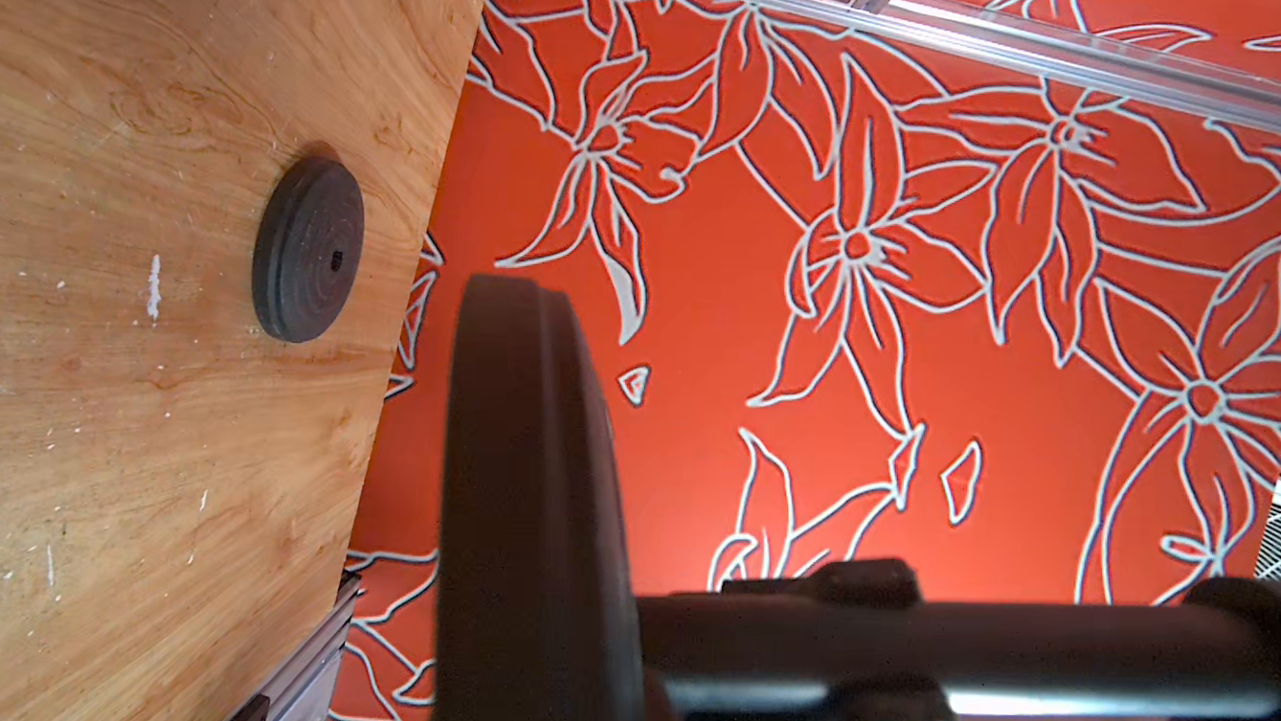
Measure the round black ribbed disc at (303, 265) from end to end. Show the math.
True size ≈ 10.6 cm
Edge pixels: (285, 340), (330, 160)
Size in pixels = √((330 − 285)² + (340 − 160)²) = 186 px
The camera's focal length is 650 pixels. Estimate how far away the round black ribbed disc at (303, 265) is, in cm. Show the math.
Depth = focal length × true size ÷ size in pixels = 650 × 10.6 ÷ 186 = 37.0 cm
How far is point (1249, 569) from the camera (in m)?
0.68
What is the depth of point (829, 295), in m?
0.72
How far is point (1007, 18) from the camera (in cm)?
67.7
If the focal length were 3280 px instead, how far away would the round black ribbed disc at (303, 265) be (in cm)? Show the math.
Depth = focal length × true size ÷ size in pixels = 3280 × 10.6 ÷ 186 = 186.9 cm
